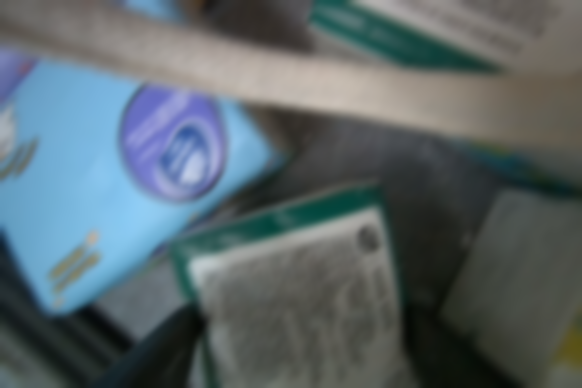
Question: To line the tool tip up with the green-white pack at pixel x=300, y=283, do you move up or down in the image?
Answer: Up, in its own frame.

